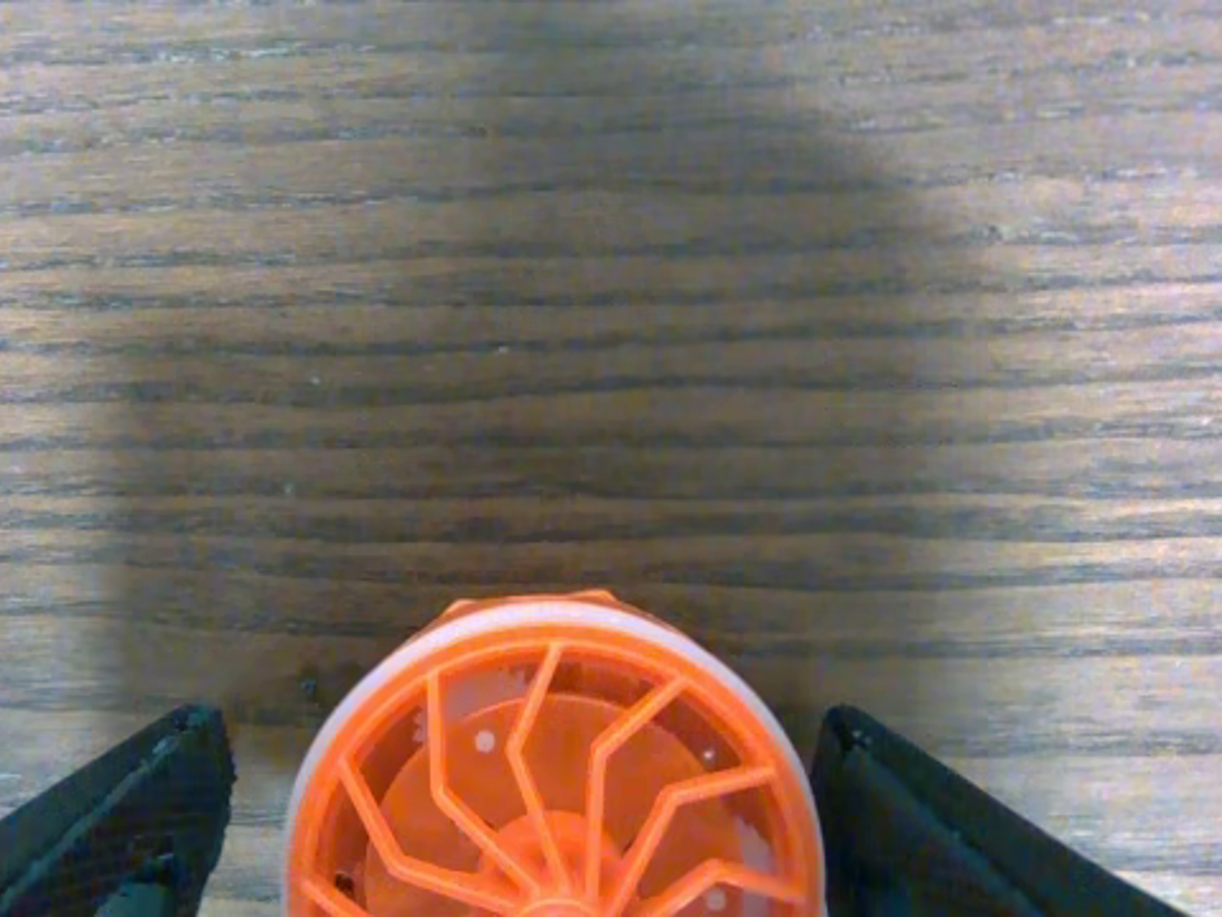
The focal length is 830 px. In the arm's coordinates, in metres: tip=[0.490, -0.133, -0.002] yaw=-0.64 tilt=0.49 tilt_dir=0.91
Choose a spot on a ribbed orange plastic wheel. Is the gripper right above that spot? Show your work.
Ribbed orange plastic wheel: pixel (553, 773)
Going straight down, the gripper lands at: (497, 752)
Offset right in the picture ≈ 0.004 m
Offset up in the picture ≈ 0.004 m
Picture right, in the arm's axes = (cos(yaw), sin(yaw)) = (cos(-0.64), sin(-0.64)) = (0.802, -0.597)
Picture up, in the arm's axes = (-sin(yaw), cos(yaw)) = (0.597, 0.802)
Move = offset right * picture right + offset up * picture up = 0.004 * (0.802, -0.597) + 0.004 * (0.597, 0.802) = (0.006, 0.001) m
Target = tip + move = (0.490, -0.133) + (0.006, 0.001) = (0.496, -0.132) m
Distance to move = sqrt(0.006^2 + 0.001^2) = 0.006 m
Lined up (within 0.02 m)? 0.006 < 0.02, so yes
